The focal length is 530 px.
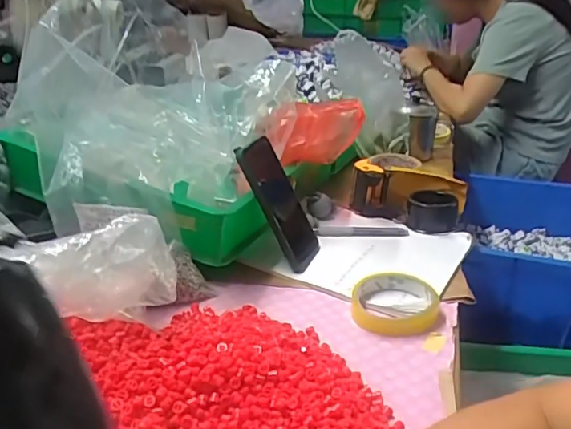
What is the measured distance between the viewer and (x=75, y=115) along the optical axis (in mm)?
741

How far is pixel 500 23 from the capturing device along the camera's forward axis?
5.564 ft

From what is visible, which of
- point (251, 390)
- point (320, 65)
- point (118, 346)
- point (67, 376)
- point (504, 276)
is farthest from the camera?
point (320, 65)

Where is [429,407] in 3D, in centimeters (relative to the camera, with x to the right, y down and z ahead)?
(12.8, 17.2, 46.7)

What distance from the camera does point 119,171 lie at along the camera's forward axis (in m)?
0.656

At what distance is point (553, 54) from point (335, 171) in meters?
1.055

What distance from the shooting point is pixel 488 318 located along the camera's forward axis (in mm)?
1078

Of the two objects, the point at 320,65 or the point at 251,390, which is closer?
the point at 251,390

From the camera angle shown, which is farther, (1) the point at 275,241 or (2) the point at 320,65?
(2) the point at 320,65

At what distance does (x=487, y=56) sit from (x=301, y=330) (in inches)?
49.73

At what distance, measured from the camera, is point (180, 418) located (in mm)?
434

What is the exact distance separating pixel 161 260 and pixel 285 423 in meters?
0.187

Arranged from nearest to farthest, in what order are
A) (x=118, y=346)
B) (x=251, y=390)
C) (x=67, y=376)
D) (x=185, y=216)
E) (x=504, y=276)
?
1. (x=67, y=376)
2. (x=251, y=390)
3. (x=118, y=346)
4. (x=185, y=216)
5. (x=504, y=276)

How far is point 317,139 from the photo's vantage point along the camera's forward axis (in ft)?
2.557

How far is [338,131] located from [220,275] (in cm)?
26.7

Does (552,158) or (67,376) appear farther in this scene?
(552,158)

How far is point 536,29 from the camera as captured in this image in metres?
1.700

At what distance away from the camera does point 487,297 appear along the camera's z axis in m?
1.069

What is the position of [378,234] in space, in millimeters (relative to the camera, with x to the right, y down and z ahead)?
(134, 29, 764)

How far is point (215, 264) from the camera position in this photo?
0.642 meters

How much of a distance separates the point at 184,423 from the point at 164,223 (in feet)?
0.921

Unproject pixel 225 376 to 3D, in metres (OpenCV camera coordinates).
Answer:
(-0.052, 0.140, 0.459)

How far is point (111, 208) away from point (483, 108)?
1301 millimetres
